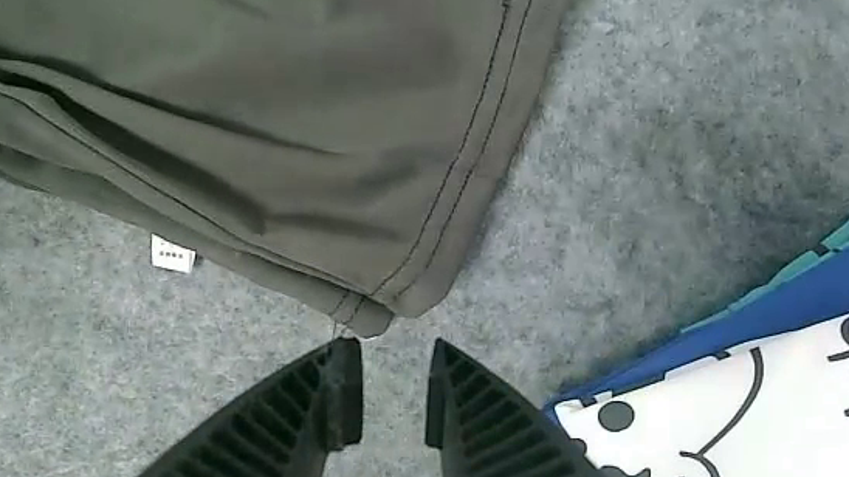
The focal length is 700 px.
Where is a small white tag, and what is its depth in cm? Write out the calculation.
Pixel: (172, 254)
Edge pixels: (151, 249), (192, 266)
Apparent size = √((192 − 151)² + (266 − 249)²) = 44 px
Actual size ≈ 1.6 cm
Distance from the camera = focal length × actual size ÷ apparent size = 700 × 1.6 ÷ 44 = 25.5 cm
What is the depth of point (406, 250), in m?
0.254
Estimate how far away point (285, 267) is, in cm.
25.4
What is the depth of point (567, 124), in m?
0.251
